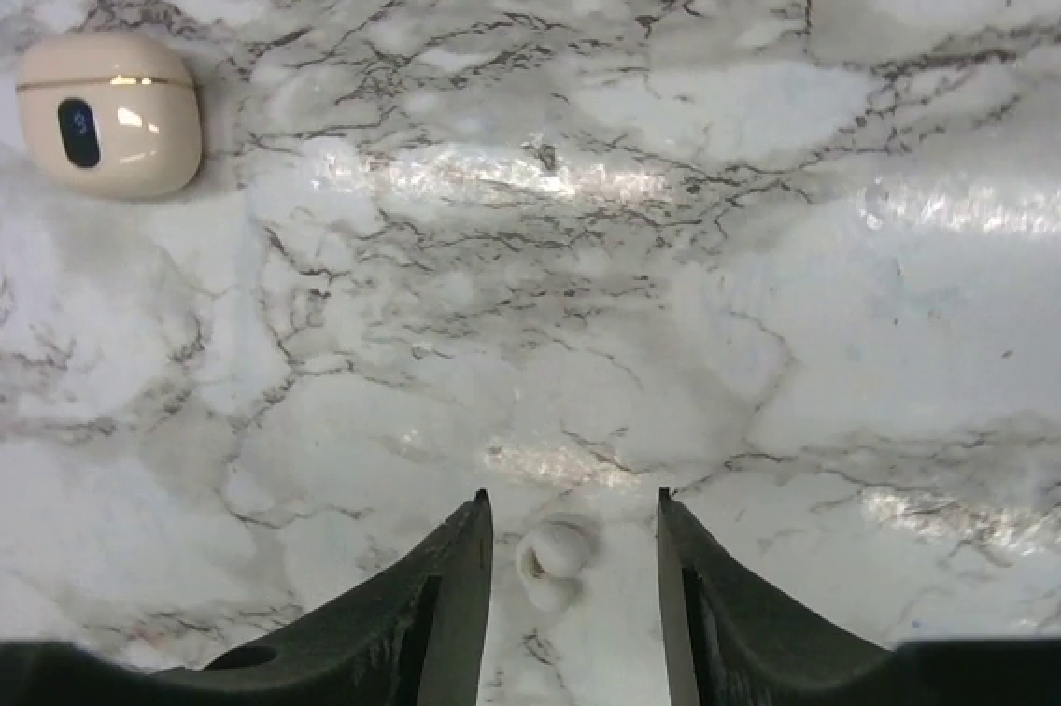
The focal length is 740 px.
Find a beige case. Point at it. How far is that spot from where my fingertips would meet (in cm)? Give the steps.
Where the fingertips would meet: at (572, 519), depth ≈ 14.9 cm
Beige case: at (107, 112), depth ≈ 20.5 cm
Forward = object depth - fingertip depth = 20.5 - 14.9 = 5.6 cm
Right of the fingertips ≈ -13.4 cm
Down from the fingertips ≈ -10.7 cm
Total distance = √(forward² + right² + down²) = √(5.6² + (-13.4)² + (-10.7)²) = 18.0 cm
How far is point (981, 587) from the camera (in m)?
0.204
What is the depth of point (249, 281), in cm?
23.3
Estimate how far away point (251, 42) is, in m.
0.215
